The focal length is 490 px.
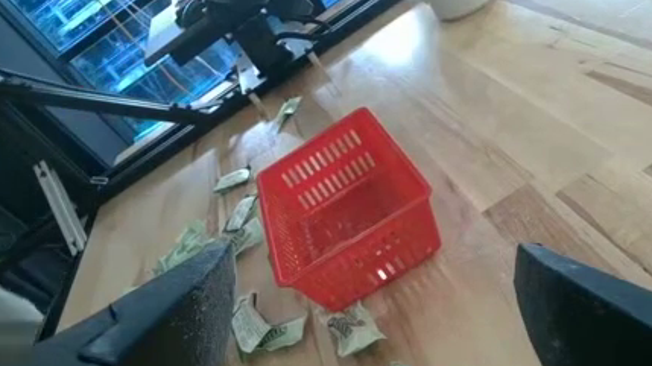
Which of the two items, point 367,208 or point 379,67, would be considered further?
point 379,67

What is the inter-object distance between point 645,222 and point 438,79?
27.3cm

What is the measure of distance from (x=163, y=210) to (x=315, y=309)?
1.135 ft

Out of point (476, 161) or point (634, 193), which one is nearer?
point (634, 193)

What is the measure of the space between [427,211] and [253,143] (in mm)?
374

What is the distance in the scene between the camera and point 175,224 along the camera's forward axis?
1.927 feet

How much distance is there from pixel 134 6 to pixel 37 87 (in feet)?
6.708

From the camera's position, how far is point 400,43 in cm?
61.7

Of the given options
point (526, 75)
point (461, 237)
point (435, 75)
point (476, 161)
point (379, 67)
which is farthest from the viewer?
point (379, 67)

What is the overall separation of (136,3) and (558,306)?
8.754 feet

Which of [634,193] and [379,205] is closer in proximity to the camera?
[634,193]

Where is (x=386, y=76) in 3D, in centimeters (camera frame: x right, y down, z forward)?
(7.1, -12.4, 57.1)

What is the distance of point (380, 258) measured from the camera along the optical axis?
32.0 cm

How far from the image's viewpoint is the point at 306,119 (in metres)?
0.603

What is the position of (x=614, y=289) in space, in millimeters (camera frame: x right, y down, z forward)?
(48, 18, 81)

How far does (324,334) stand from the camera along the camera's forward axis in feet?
1.100

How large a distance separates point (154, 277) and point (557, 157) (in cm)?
40.2

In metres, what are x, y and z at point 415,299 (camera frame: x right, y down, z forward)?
(0.058, 0.075, 0.315)

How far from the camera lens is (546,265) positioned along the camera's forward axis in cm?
9.2

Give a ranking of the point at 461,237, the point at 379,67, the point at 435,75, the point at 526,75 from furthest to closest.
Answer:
the point at 379,67, the point at 435,75, the point at 526,75, the point at 461,237

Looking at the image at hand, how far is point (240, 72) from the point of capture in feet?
2.515

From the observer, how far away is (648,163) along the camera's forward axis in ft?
0.966

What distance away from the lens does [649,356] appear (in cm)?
6.7
